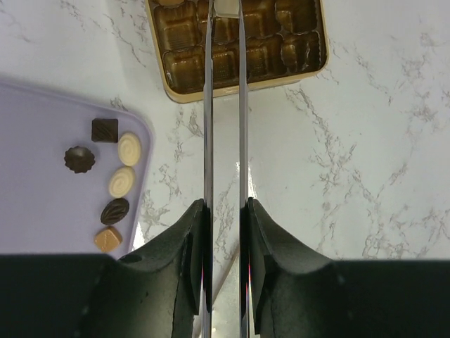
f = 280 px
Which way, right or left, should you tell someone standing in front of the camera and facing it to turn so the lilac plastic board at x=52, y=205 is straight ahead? right
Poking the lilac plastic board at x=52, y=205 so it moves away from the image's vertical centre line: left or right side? right
